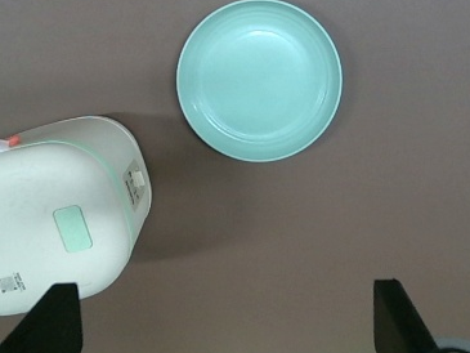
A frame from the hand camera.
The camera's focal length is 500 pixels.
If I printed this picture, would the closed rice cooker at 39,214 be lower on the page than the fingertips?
no
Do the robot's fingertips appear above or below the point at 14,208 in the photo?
below
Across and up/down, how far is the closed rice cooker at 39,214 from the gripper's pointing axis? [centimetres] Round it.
20 centimetres left, 9 centimetres down
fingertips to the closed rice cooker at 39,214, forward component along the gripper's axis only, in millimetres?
295 millimetres
